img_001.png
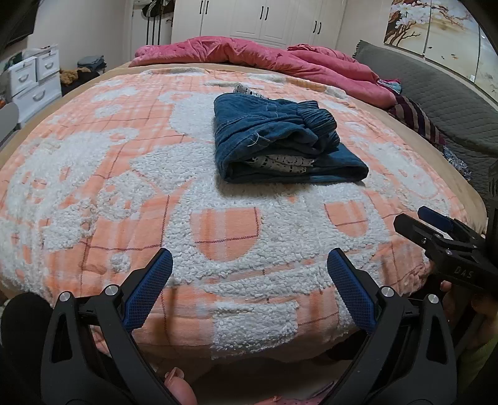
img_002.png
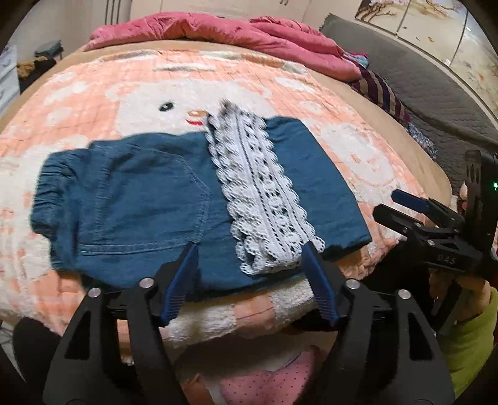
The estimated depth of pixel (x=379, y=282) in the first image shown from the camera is 14 centimeters.
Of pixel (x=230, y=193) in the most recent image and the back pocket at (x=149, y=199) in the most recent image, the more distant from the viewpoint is pixel (x=230, y=193) in the most recent image.
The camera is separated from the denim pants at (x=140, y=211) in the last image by 14 centimeters.
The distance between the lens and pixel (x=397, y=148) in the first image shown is 38 centimeters.
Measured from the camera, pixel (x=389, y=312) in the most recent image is 6 centimeters away.
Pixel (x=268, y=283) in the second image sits 16 centimeters from the camera.
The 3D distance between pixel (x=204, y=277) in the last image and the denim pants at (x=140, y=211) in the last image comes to 7 centimeters.
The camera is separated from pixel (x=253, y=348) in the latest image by 46 centimeters.
